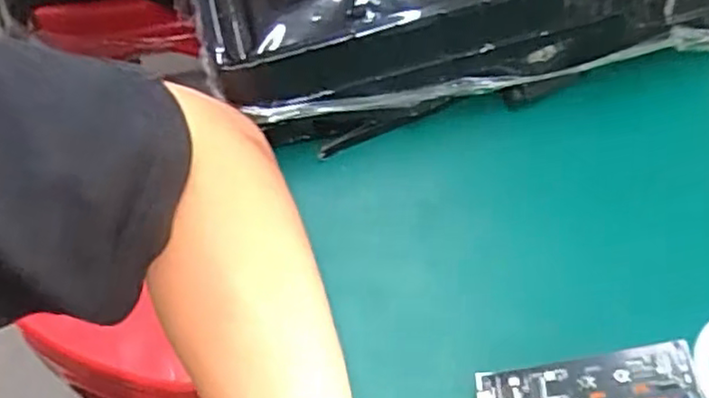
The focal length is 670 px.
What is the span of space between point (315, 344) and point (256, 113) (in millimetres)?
139

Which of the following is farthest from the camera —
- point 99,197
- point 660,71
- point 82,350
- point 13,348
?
point 13,348

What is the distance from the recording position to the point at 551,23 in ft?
1.245

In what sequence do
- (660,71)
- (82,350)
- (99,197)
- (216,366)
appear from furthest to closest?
(82,350)
(660,71)
(216,366)
(99,197)

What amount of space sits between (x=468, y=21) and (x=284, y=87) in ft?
0.348

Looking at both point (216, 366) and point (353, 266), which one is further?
point (353, 266)

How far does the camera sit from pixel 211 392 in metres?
0.301

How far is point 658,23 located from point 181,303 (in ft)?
1.052

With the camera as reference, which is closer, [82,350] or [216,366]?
[216,366]

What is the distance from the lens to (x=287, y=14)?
425 mm

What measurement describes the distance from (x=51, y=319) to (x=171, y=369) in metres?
0.122

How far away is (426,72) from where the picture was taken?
385 millimetres

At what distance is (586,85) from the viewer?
0.411m

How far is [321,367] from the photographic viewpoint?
0.303m

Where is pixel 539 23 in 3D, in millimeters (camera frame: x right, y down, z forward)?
(105, -99, 376)

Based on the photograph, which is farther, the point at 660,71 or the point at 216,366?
the point at 660,71

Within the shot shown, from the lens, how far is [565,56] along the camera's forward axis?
39.9 centimetres

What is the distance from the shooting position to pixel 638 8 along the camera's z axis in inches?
15.33

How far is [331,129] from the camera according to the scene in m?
0.397

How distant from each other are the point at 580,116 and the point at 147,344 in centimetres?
45.2

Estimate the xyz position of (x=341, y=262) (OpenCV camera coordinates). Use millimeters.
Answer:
(-7, 36, 376)

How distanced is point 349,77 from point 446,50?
0.184 feet

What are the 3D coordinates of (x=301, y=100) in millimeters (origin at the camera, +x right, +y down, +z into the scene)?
(-28, -54, 377)
